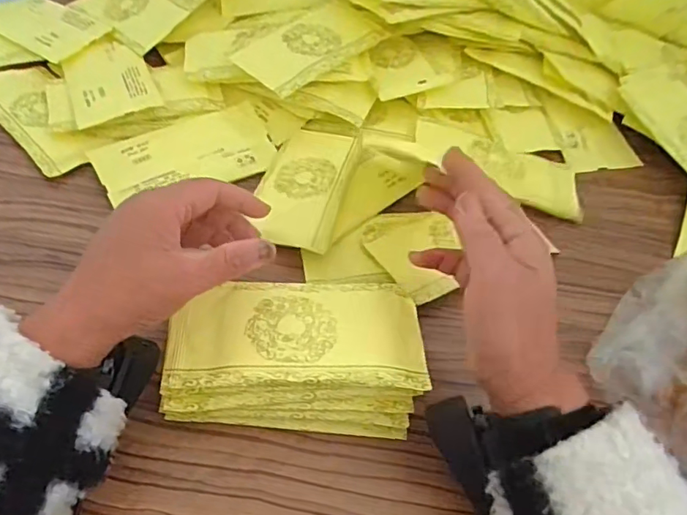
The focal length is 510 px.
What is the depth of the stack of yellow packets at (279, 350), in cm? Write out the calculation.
Edge pixels: (164, 352), (429, 374)
Actual size: about 19.1 cm
Size in the image = sqrt((429 - 164)^2 + (374 - 352)^2) = 266 px
Distance = focal length * actual size / size in the image = 510 * 19.1 / 266 = 36.6 cm
